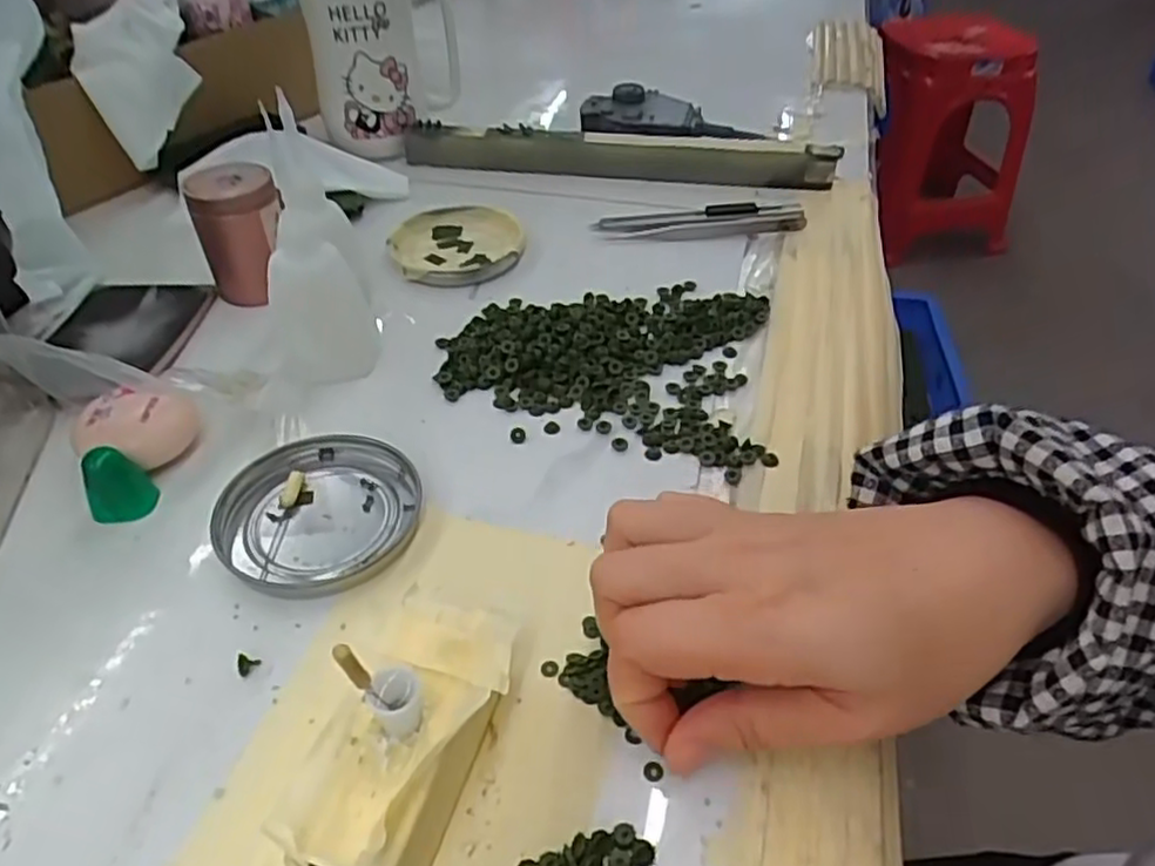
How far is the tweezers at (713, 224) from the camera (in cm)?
49.5
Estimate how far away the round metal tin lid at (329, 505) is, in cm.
31.9
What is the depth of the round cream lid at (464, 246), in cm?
47.8
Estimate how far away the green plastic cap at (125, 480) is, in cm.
31.8
